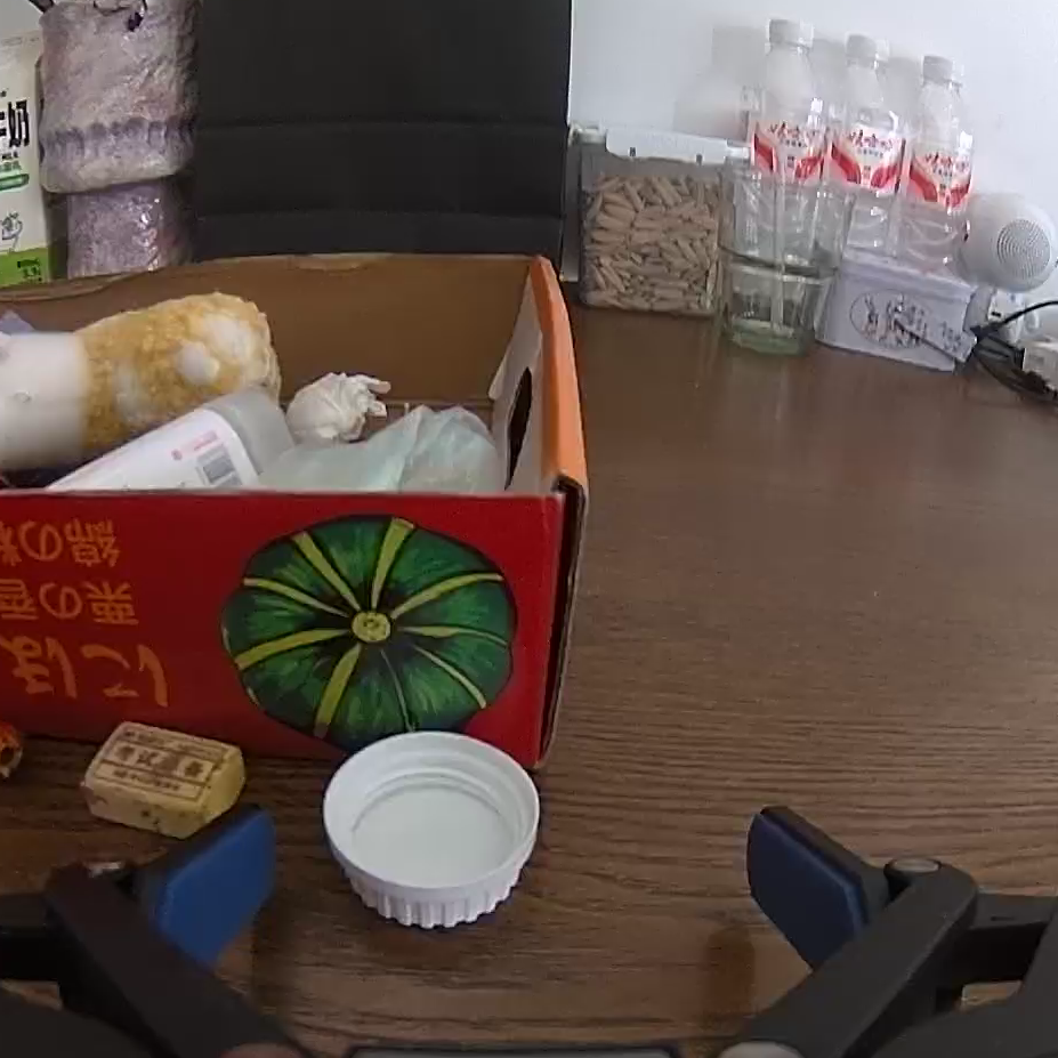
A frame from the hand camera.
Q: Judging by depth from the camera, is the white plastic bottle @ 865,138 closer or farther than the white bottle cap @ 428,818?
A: farther
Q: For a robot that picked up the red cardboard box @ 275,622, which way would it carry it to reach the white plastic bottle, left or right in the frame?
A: right
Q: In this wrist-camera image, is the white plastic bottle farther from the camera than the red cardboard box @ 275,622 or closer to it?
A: farther
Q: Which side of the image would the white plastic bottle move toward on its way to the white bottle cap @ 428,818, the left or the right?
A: left
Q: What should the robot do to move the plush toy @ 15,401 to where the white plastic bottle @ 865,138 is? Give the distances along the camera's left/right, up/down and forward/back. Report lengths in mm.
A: right by 428, then up by 277, then forward by 266
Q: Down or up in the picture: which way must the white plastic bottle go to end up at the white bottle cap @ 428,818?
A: down
